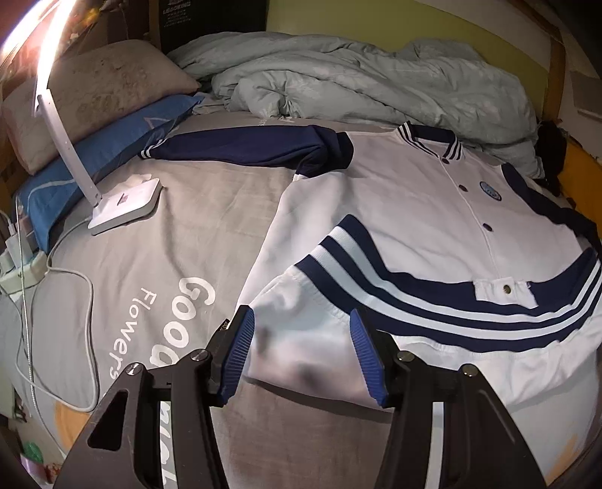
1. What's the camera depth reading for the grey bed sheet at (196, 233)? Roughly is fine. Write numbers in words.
ten inches
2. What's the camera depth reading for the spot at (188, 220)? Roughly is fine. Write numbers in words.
eleven inches
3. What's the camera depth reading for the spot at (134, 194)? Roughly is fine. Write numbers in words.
eleven inches
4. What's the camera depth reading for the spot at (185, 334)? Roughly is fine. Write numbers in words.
seven inches
